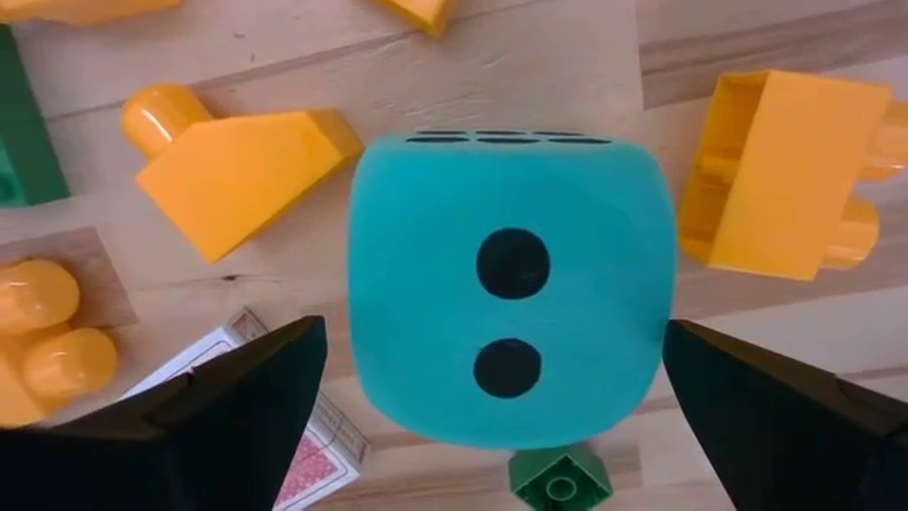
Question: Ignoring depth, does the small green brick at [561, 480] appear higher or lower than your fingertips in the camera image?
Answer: Lower

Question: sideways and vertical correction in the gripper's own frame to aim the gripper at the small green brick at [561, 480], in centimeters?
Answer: Right: 3.7 cm; down: 10.9 cm

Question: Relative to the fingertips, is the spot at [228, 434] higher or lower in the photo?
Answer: Lower

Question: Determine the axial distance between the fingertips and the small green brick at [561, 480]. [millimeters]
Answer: 62 mm

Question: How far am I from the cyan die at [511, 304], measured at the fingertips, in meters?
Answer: 0.008 m

